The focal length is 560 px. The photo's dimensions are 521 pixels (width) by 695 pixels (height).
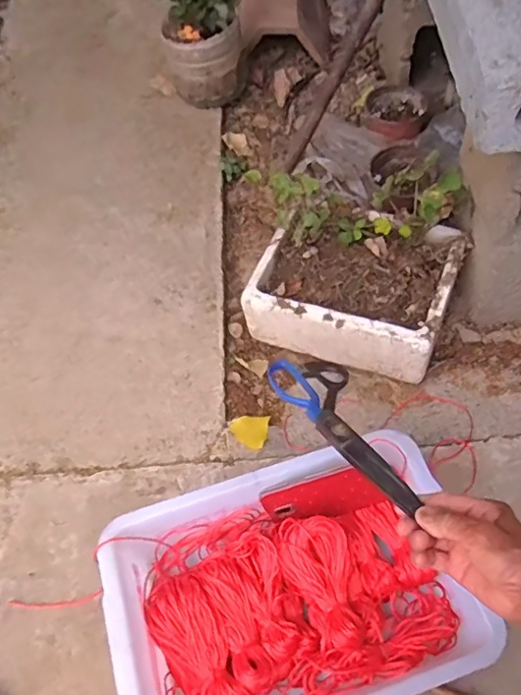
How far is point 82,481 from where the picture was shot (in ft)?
2.738

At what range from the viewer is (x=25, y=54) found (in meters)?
1.441

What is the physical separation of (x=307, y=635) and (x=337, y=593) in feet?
0.201

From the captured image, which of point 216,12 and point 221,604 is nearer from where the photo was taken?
point 221,604

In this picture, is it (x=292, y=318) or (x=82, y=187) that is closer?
(x=292, y=318)

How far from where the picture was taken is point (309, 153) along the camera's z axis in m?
1.117

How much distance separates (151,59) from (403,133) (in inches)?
25.62

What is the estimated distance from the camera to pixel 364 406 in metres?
0.873

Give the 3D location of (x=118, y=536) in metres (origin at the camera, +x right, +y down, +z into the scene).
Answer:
(-0.177, 0.237, 0.692)

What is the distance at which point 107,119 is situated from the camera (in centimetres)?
130.8

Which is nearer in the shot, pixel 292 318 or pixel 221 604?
pixel 221 604

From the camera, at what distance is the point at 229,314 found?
1002mm

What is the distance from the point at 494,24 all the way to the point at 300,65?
854mm

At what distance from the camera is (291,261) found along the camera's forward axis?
93.5 cm

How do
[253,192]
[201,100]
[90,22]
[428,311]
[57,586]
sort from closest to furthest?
[57,586] < [428,311] < [253,192] < [201,100] < [90,22]

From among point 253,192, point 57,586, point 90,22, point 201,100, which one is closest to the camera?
point 57,586

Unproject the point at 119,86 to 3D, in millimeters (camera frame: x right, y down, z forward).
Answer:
(-309, -572, 1361)

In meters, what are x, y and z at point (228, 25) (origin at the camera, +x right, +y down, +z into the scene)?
(-0.059, -0.649, 1.241)

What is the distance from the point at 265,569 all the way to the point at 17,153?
102.8cm

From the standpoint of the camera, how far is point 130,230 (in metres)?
1.113

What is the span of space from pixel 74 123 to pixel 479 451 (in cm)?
107.5

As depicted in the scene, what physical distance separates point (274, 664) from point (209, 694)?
0.080 m

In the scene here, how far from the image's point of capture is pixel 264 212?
3.773 feet
